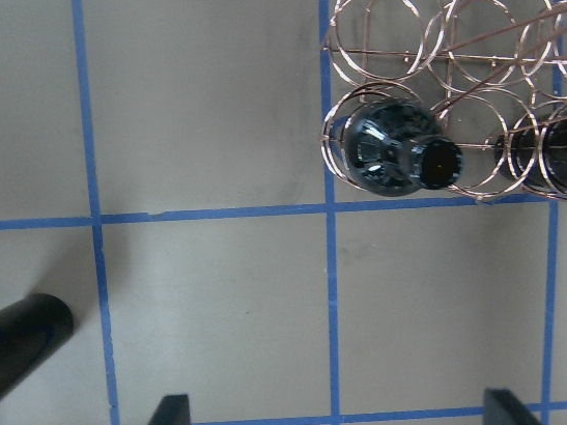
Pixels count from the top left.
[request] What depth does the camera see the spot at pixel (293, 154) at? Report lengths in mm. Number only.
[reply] 500
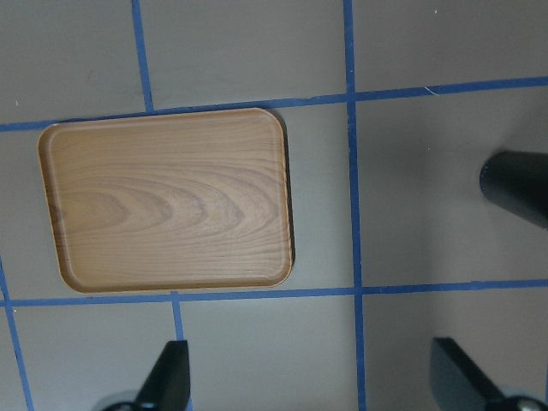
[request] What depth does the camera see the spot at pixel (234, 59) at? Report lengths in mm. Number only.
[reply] 467
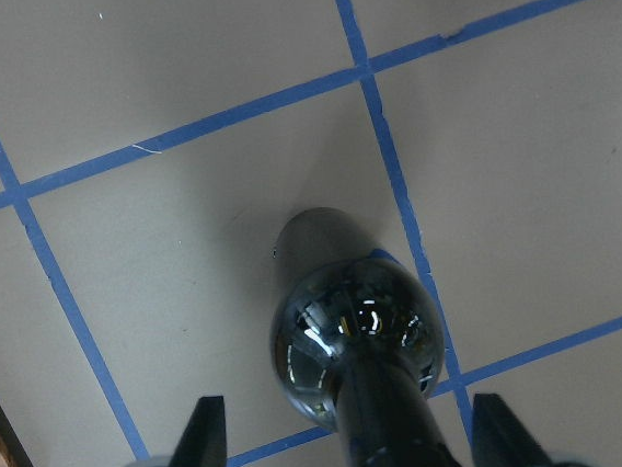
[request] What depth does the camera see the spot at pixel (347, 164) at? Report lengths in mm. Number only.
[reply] 346
